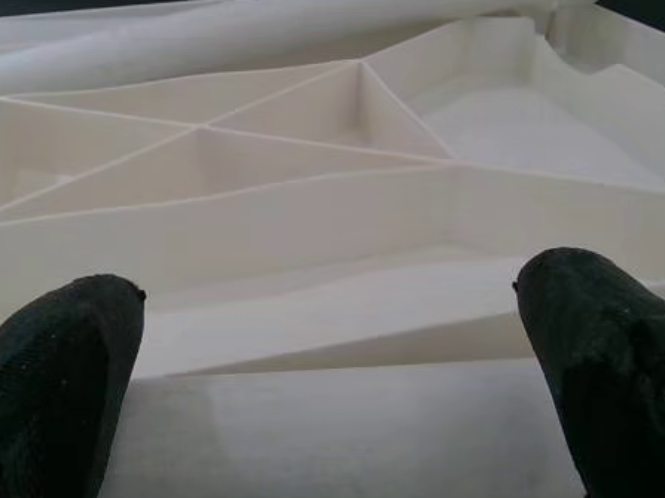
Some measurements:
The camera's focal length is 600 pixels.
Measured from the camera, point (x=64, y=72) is 27.4 centimetres away.
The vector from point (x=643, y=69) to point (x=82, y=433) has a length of 30.2 centimetres.
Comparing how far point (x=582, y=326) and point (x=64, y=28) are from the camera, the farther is point (x=64, y=28).
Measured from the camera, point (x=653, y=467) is 7.0 centimetres away.
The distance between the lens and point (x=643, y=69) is 29.4 centimetres.
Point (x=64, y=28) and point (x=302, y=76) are 12.5 centimetres apart.
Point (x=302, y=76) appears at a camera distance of 27.5 centimetres.
